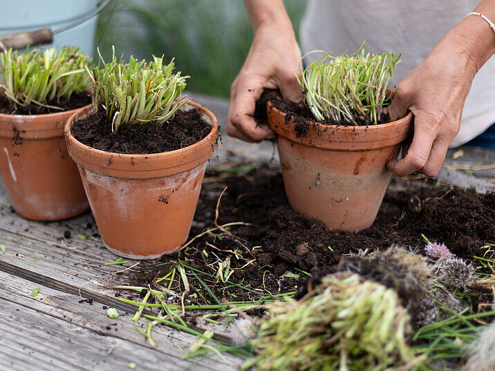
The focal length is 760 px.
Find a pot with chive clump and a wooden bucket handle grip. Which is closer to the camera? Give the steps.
Pot with chive clump: pixel (147, 178), depth ≈ 71.5 cm
Wooden bucket handle grip: pixel (10, 41), depth ≈ 89.9 cm
Compare the depths: 71.5 < 89.9
Closer to the camera: pot with chive clump
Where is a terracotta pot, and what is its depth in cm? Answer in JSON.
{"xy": [143, 192], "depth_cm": 72.8}
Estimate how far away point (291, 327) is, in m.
0.594
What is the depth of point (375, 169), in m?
0.759
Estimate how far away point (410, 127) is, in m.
0.753
